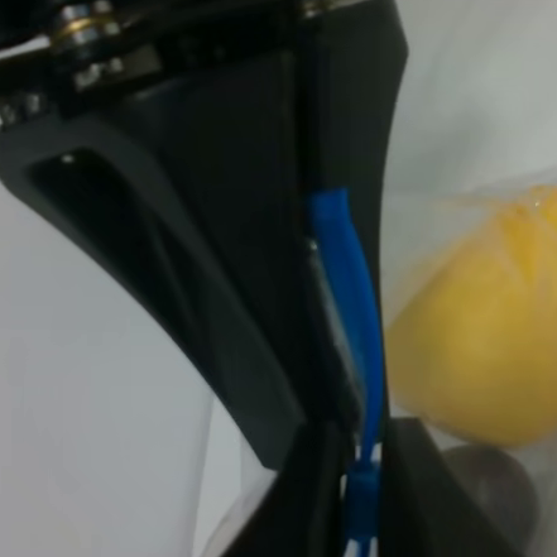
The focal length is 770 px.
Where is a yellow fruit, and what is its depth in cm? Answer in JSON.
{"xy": [499, 322], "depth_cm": 22.8}
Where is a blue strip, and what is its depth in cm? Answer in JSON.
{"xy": [347, 297], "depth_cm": 11.8}
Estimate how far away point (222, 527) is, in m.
0.49
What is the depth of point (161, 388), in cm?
50.1
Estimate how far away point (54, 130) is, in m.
0.10
